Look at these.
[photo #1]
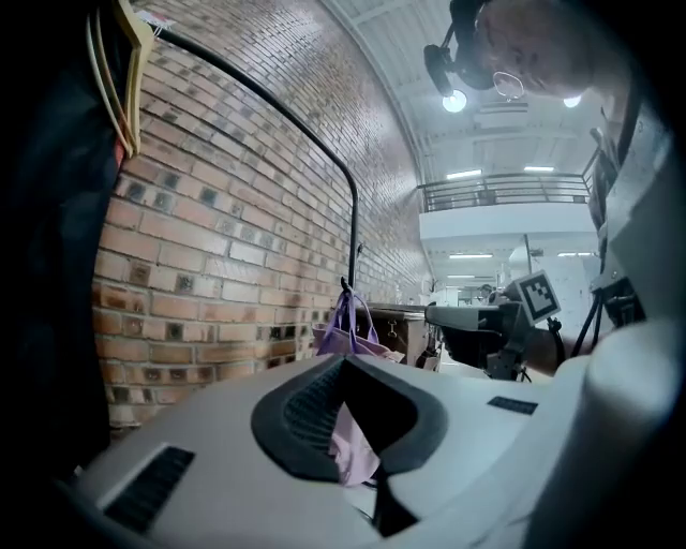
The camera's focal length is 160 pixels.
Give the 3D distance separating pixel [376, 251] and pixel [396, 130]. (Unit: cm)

Approx. 299.4 centimetres.

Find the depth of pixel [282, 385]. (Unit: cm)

Approx. 6.9 centimetres.

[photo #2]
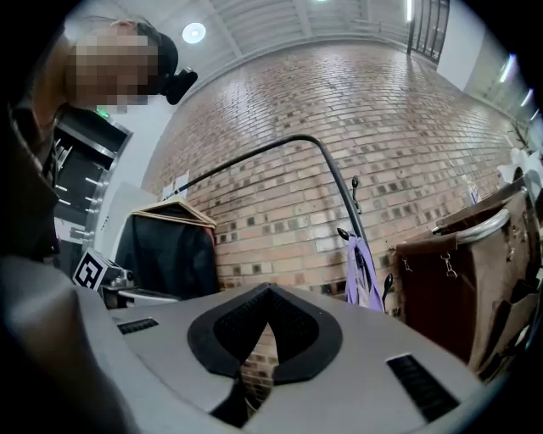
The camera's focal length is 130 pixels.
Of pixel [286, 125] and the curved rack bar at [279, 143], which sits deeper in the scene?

Pixel [286, 125].

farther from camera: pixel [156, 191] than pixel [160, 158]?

No.

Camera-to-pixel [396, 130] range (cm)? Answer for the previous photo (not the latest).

Approx. 250.2 centimetres.

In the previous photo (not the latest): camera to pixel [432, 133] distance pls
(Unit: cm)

Approx. 378.9 centimetres.

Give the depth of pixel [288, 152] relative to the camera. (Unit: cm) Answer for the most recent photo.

Approx. 73.8 centimetres.

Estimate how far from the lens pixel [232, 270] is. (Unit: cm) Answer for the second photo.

Approx. 64.9 centimetres.

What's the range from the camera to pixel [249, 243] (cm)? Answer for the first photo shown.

Approx. 47.2 centimetres.

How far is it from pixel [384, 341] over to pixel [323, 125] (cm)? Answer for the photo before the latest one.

Approx. 119.6 centimetres.

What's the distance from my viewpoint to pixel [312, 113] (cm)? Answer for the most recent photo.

Approx. 77.7 centimetres.

